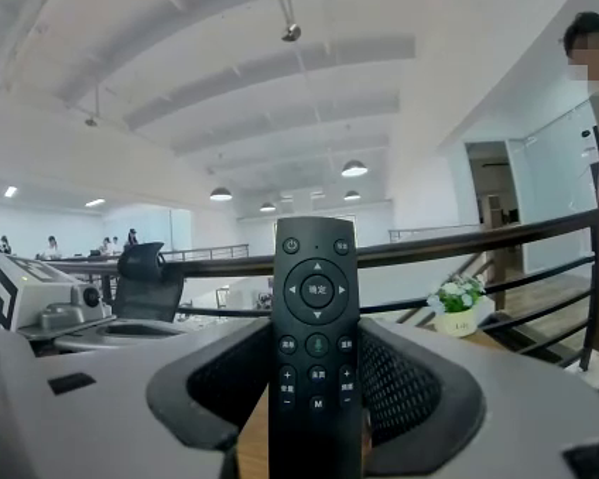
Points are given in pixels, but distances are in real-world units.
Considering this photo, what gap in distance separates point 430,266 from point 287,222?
2.32m

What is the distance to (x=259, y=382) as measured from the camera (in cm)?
10.0

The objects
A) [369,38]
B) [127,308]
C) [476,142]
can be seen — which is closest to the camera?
[127,308]

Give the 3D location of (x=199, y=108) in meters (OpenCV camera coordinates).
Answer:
(-1.865, -2.354, 3.299)

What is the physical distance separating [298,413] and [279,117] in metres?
4.45

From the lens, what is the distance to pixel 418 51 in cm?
218.3

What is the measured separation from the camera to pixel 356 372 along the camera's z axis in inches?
4.13

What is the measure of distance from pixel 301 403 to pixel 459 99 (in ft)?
9.50

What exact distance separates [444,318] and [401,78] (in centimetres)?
400.9

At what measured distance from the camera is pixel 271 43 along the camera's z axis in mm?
2177

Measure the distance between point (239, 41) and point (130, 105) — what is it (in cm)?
239.5

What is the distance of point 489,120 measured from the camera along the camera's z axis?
222.7 centimetres

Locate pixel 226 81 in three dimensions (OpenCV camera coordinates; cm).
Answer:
(-121.0, -249.8, 280.4)

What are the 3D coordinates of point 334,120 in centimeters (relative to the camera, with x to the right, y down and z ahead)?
(70.2, -245.0, 396.3)

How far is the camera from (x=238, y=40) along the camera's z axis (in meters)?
2.06

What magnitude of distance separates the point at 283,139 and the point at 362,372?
4910mm

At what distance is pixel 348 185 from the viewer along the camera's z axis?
5627mm

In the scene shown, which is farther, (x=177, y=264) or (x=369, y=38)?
(x=369, y=38)

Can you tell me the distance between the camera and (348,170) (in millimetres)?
3977

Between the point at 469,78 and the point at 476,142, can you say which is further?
the point at 476,142

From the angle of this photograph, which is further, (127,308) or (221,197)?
(221,197)

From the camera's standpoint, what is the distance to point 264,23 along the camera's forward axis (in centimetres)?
184.0

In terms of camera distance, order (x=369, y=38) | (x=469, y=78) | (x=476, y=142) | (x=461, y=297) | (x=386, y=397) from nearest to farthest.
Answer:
(x=386, y=397), (x=461, y=297), (x=469, y=78), (x=369, y=38), (x=476, y=142)
